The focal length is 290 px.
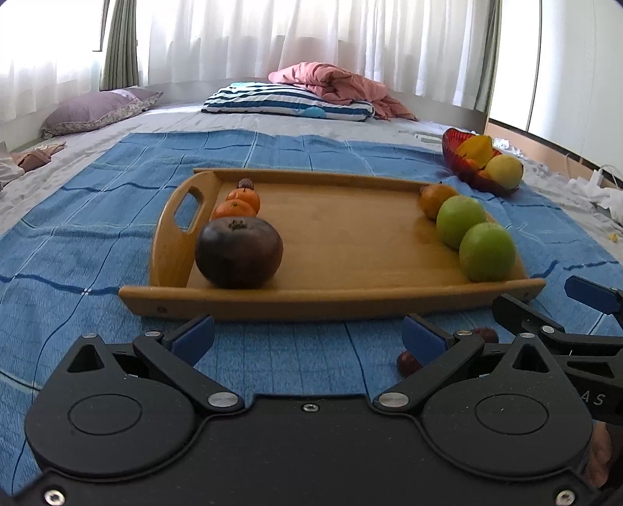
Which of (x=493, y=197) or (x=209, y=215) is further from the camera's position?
(x=493, y=197)

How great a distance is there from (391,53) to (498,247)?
166.8 cm

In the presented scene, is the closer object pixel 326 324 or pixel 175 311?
pixel 175 311

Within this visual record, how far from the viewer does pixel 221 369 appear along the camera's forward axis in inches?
6.14

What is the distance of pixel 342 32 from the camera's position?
1.344 metres

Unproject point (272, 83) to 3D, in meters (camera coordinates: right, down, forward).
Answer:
(-0.178, -0.763, 1.213)

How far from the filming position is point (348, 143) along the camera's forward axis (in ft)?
2.128

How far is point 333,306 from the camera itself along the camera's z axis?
0.627 feet

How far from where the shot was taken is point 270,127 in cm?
81.6

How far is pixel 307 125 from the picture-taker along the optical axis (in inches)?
34.97

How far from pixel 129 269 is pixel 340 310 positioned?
0.587 ft

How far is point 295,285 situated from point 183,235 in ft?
0.357

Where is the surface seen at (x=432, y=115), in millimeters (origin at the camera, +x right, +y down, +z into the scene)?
(788, -841, 1623)

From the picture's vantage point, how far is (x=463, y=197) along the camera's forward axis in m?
0.283

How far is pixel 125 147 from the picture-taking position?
476mm

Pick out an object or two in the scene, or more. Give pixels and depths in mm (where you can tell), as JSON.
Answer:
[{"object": "red bowl", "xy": [483, 179], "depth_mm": 508}, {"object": "orange fruit", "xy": [434, 198], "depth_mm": 324}, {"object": "striped pillow", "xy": [288, 101], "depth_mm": 1040}, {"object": "small brown date", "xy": [246, 183]}, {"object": "dark purple fruit", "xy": [238, 252], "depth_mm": 184}, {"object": "wooden tray", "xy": [331, 295], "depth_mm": 189}]

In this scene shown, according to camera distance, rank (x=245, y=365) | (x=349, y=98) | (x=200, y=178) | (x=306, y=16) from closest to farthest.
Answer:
(x=245, y=365) → (x=200, y=178) → (x=349, y=98) → (x=306, y=16)

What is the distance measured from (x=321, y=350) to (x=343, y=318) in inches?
1.23
